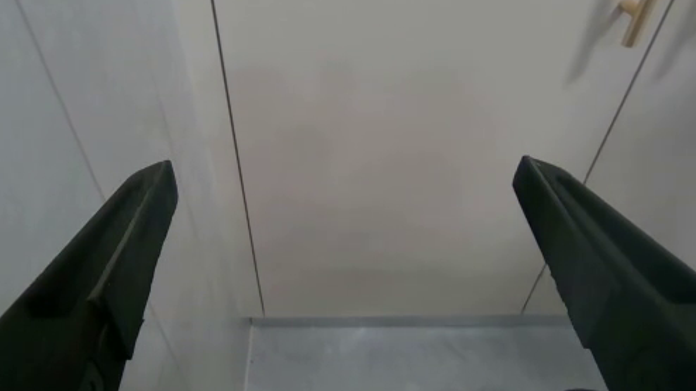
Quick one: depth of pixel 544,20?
42.1 centimeters
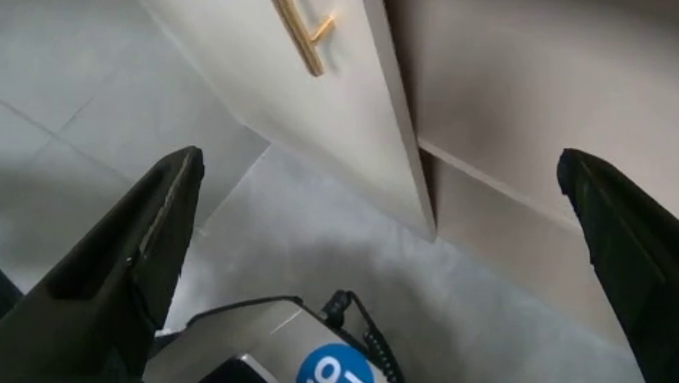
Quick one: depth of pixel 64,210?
70.6 centimeters
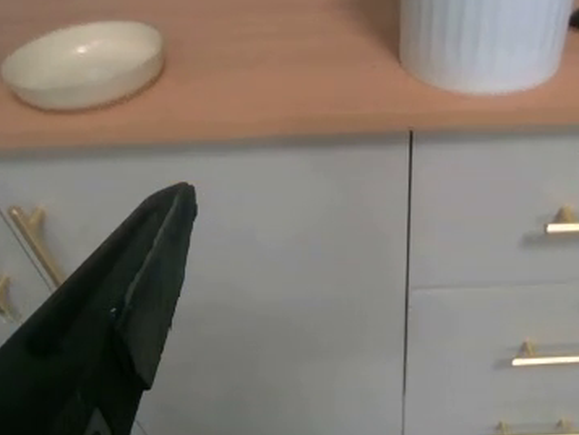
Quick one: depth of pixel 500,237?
51.8 centimeters
